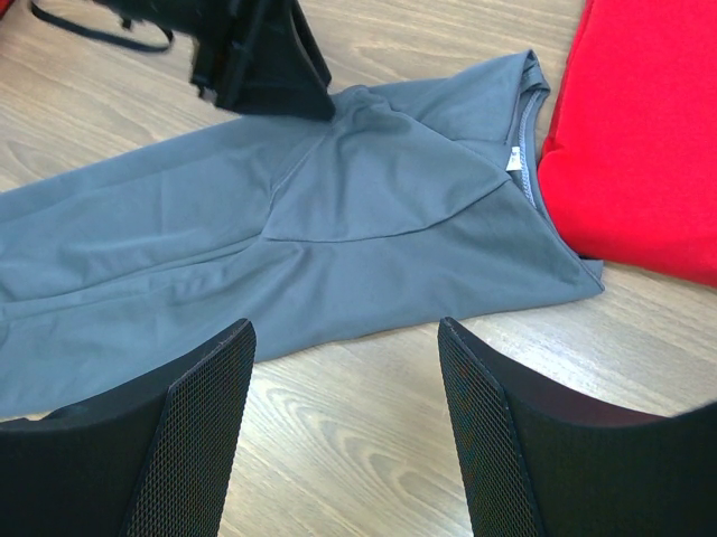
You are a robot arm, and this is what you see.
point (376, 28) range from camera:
375 millimetres.
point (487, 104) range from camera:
300 millimetres.
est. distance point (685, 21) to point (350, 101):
232 millimetres.
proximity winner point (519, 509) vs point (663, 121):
Point (519, 509).
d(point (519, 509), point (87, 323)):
393 millimetres.
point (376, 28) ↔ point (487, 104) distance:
141 millimetres.
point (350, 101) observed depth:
349 millimetres.
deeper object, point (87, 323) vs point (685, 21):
Point (87, 323).
